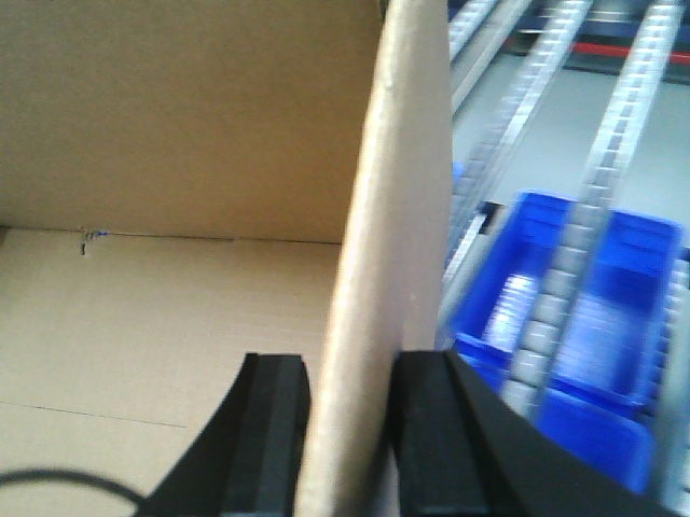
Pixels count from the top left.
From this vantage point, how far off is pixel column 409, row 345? 0.139 m
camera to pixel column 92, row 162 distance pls 0.294 m
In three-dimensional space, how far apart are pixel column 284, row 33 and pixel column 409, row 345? 0.099 m
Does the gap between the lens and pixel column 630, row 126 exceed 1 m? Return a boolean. false
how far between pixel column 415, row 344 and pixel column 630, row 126 0.652 m
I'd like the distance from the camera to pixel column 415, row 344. 0.152 m
